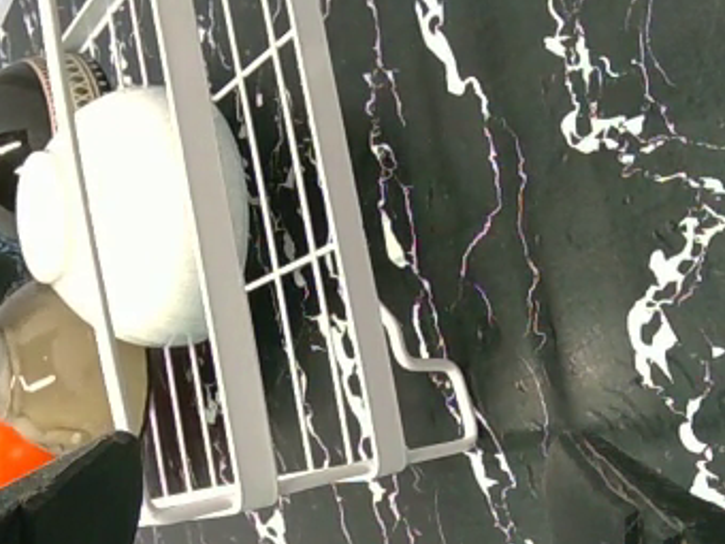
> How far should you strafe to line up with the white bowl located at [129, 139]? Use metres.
left: 0.093 m
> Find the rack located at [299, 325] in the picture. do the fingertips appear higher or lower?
lower
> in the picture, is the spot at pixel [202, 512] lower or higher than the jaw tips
lower
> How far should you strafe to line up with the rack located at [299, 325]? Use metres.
left: 0.032 m
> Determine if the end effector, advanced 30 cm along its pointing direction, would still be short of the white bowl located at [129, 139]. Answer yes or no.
no
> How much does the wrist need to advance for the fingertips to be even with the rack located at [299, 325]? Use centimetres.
about 18.6 cm
